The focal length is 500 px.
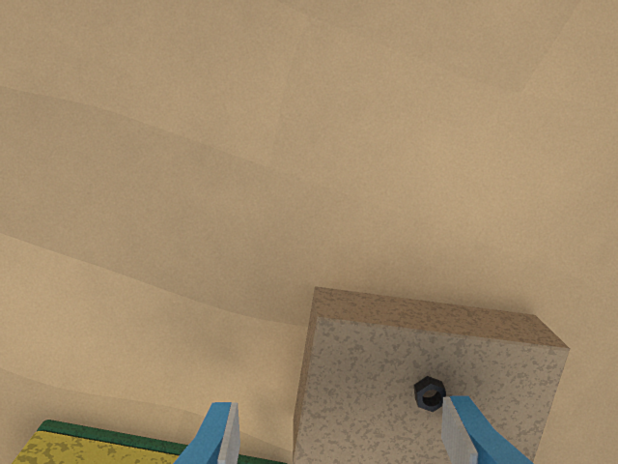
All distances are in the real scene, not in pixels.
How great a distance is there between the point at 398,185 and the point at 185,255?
0.082 m

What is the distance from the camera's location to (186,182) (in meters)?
0.178

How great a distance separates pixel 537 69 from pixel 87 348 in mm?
193

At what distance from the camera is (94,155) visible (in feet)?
0.573

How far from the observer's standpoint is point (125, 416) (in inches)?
8.03

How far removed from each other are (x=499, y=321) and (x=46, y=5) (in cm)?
18.8

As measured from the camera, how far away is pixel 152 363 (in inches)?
7.78

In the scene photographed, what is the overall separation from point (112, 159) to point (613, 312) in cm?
19.7

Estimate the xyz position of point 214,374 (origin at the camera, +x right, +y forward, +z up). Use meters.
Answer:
(-0.037, 0.200, -0.057)

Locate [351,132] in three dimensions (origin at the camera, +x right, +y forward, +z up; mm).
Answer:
(15, 174, 34)

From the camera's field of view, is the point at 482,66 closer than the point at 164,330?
Yes

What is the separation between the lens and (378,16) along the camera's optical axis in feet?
0.539

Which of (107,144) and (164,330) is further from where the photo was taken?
(164,330)

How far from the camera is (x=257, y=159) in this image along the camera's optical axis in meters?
0.176

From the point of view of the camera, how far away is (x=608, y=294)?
194mm

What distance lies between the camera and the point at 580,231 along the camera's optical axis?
18.6 cm

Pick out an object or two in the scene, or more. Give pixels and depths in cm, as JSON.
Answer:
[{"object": "box", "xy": [404, 349], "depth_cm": 16.8}, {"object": "nut", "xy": [433, 400], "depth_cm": 17.1}]

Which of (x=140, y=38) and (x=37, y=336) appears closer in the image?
(x=140, y=38)
